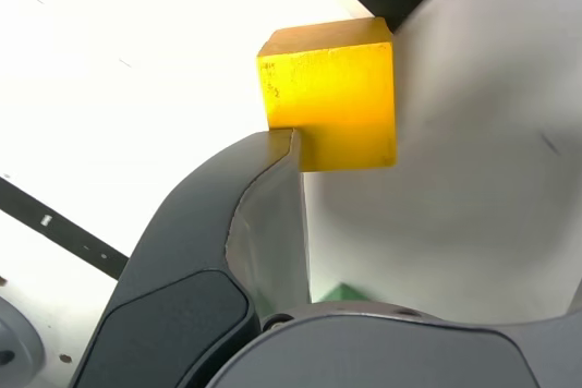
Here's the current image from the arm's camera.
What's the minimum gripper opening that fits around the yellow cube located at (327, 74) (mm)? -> Maybe 38 millimetres.
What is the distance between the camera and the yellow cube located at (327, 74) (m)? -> Roughly 0.120 metres.
